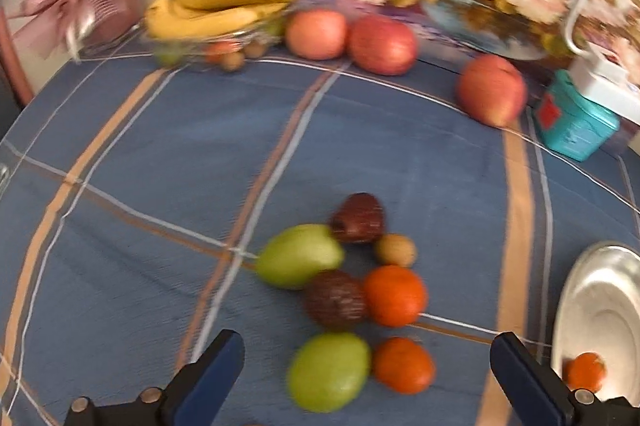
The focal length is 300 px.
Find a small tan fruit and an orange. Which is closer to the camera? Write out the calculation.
Small tan fruit: pixel (393, 248), depth ≈ 18.7 cm
Orange: pixel (396, 292), depth ≈ 16.5 cm
Comparison: 16.5 < 18.7
Answer: orange
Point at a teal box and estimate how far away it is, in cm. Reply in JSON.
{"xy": [575, 126], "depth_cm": 24.9}
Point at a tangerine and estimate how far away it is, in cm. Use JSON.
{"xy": [586, 372], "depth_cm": 16.1}
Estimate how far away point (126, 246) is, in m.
0.178
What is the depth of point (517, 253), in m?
0.219
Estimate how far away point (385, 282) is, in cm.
16.8
